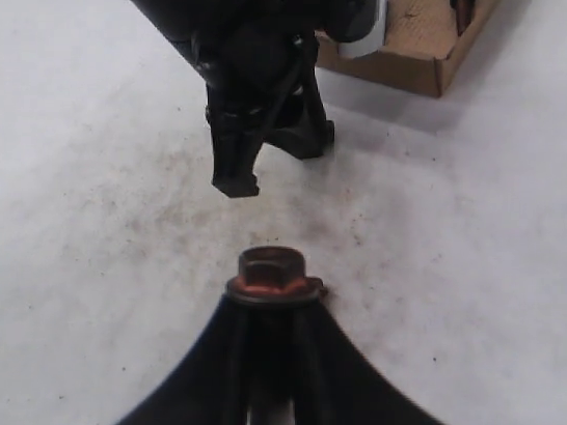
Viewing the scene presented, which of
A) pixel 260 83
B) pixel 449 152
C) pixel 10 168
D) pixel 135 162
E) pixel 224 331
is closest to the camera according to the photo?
pixel 224 331

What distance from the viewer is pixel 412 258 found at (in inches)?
12.35

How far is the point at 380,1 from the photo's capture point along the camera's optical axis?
245mm

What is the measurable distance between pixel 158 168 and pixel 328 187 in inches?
5.74

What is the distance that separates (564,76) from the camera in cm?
33.8

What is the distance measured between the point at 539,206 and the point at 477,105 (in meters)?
0.08

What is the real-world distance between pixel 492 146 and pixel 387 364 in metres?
0.15

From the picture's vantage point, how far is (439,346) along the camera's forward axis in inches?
11.30

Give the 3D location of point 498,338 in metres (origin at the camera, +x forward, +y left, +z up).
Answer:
(0.280, -0.114, -0.067)

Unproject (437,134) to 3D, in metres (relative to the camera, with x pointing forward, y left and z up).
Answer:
(0.347, -0.105, 0.053)

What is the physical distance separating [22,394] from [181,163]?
19.8 centimetres

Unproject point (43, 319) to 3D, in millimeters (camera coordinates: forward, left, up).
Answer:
(378, 177, -79)

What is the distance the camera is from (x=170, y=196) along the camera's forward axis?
394mm

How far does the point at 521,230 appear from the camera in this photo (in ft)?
0.99

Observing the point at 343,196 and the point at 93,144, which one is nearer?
the point at 343,196

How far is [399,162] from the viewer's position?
346 mm

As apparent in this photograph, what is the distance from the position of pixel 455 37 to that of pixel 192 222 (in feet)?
0.78

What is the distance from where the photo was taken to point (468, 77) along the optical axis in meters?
0.36

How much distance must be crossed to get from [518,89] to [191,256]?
0.25 m

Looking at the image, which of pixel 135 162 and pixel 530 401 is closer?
pixel 530 401

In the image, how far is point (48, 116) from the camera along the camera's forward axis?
485mm

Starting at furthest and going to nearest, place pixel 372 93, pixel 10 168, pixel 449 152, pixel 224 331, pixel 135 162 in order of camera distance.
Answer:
1. pixel 10 168
2. pixel 135 162
3. pixel 372 93
4. pixel 449 152
5. pixel 224 331
